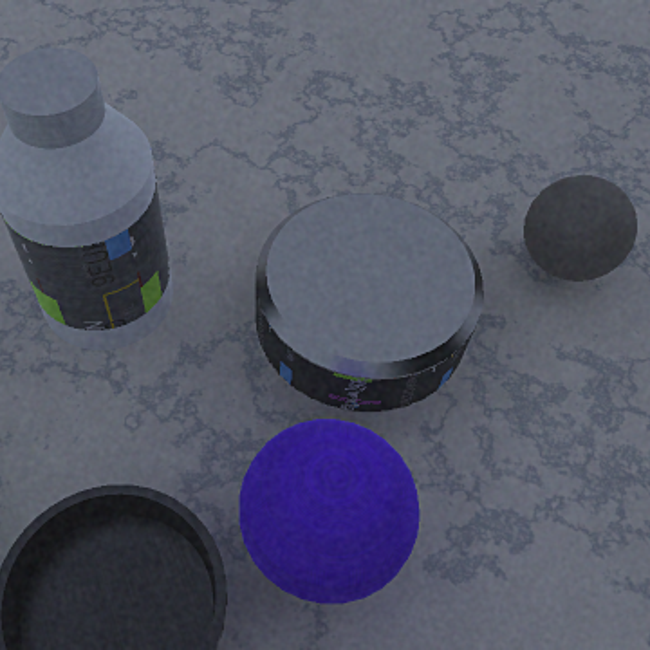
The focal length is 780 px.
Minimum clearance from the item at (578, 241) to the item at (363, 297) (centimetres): 3.1
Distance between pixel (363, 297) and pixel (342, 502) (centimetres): 8.8
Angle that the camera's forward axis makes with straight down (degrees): 33
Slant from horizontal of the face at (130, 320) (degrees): 89
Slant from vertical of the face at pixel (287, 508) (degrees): 55
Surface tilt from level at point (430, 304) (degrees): 0
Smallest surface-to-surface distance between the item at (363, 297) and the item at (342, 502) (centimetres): 1.9
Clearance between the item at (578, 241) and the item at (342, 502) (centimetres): 11.2
